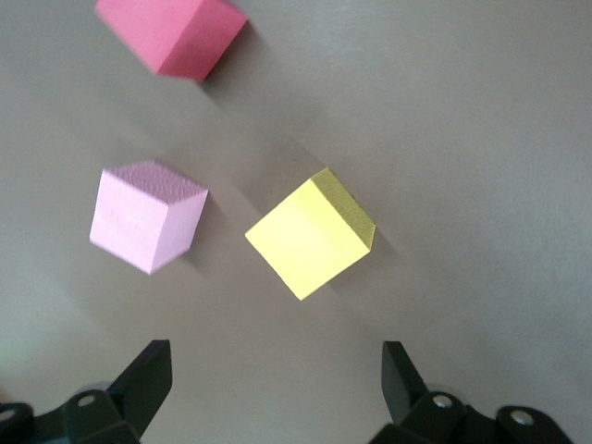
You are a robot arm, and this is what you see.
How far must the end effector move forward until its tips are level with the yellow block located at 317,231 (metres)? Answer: about 0.074 m
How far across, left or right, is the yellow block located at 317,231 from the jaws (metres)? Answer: right 0.022 m
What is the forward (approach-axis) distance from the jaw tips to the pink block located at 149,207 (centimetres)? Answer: about 10.6 cm
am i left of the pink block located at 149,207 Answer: nope
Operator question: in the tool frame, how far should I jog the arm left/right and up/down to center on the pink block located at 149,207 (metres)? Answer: left 0.100 m, up 0.067 m
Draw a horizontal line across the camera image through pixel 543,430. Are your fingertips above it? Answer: yep
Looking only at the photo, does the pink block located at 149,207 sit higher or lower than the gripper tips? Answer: higher
